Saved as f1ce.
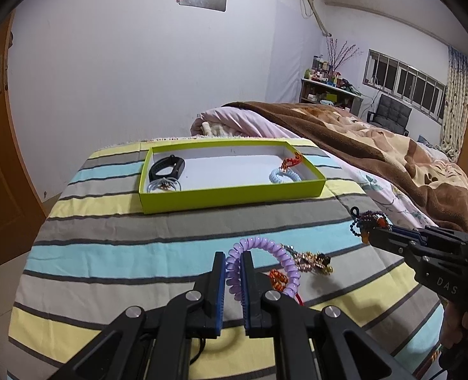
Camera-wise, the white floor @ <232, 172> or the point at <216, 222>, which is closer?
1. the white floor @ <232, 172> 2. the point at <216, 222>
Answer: 2.
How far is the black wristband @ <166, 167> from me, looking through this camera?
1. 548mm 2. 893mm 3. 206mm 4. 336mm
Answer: 4.
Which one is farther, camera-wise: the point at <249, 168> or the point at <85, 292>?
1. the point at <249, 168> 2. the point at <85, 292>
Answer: 1.
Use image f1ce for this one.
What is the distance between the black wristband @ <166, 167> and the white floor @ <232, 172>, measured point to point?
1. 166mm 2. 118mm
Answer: 2.
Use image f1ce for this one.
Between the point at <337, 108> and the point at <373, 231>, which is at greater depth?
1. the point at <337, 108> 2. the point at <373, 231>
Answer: 1.
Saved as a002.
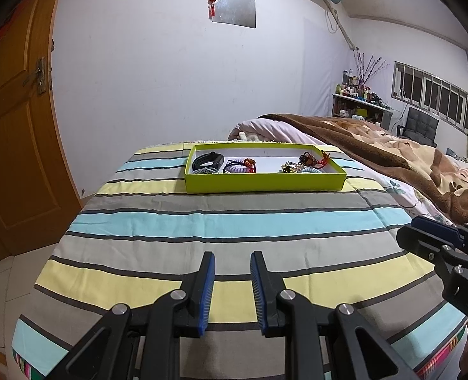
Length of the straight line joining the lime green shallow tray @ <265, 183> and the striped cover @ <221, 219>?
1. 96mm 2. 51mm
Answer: 1.
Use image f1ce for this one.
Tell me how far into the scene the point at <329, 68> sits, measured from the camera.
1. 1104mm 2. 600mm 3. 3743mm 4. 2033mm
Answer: 4.
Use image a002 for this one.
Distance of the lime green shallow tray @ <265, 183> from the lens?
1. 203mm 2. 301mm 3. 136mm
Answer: 2.
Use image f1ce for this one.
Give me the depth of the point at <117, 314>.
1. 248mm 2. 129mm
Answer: 2.
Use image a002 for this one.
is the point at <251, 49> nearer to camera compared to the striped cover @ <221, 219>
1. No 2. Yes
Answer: 1.
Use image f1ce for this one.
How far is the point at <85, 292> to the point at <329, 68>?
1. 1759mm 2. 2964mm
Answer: 2.
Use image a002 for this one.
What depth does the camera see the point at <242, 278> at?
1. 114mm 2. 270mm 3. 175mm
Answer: 3.
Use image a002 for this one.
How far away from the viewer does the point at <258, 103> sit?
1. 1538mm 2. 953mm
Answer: 1.
